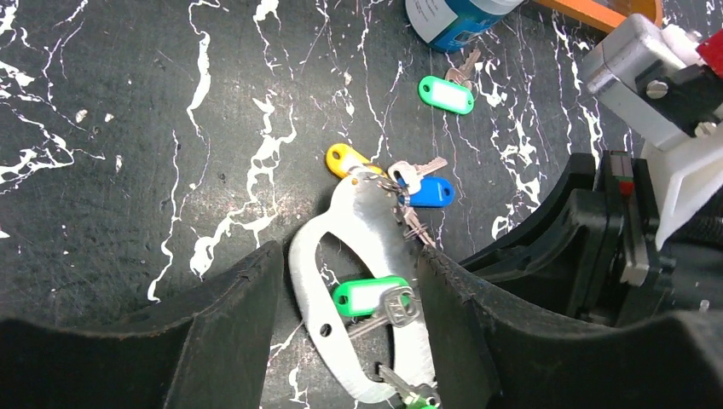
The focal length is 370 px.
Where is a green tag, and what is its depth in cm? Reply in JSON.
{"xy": [442, 94], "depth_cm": 27.8}
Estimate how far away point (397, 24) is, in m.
0.28
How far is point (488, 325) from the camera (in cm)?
7.3
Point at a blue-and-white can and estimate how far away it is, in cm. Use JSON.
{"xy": [448, 21], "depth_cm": 25.6}
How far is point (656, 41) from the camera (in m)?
0.12
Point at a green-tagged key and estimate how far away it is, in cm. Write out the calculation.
Location: (357, 294)
Opposite edges: (369, 279), (373, 311)
Size in the image = sqrt((373 - 369)^2 + (311 - 279)^2) = 32 px
Actual size ≈ 2.0 cm
Distance from the camera = focal length * actual size / size in the image = 370 * 2.0 / 32 = 23.1 cm
